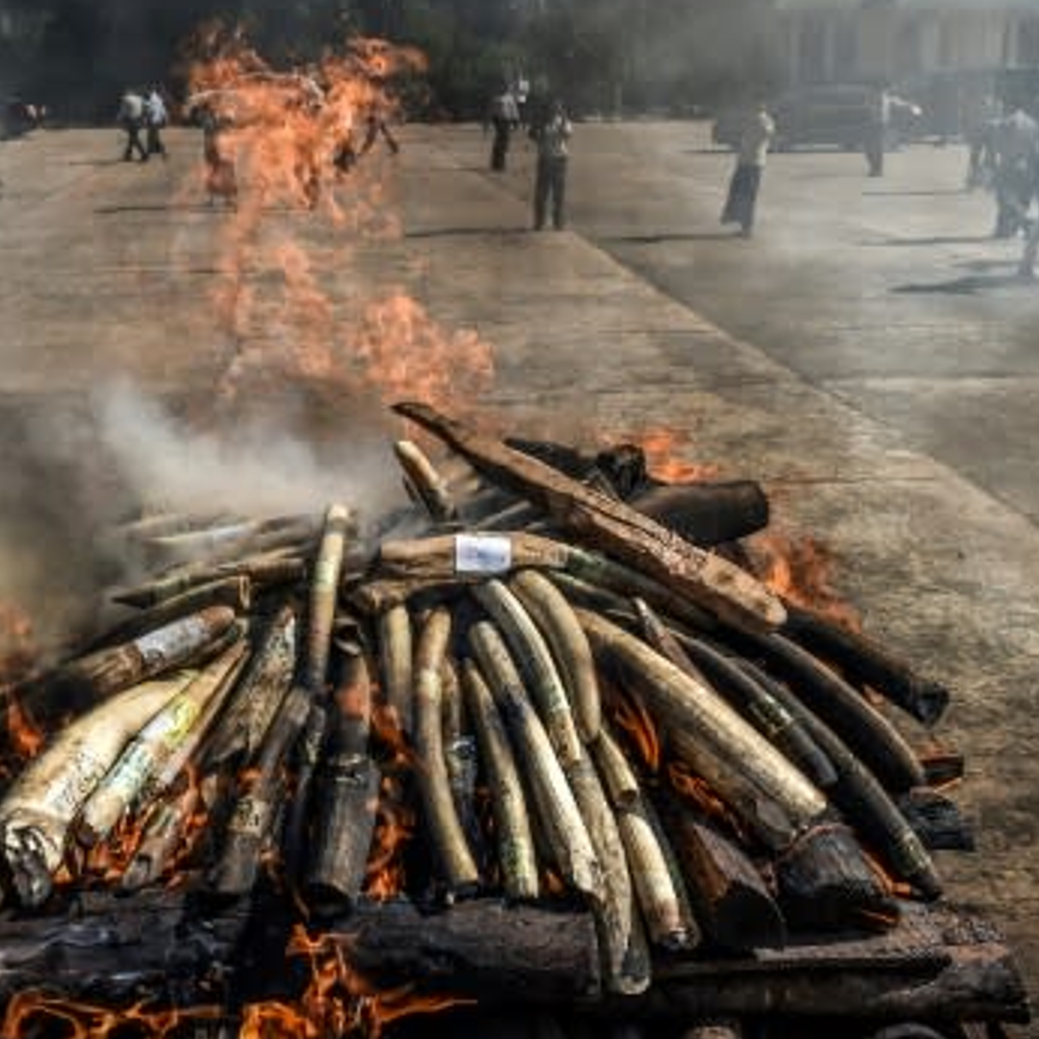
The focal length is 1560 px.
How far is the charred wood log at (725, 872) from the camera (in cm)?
340.9
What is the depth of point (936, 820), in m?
4.285
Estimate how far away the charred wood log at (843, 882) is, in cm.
351.8
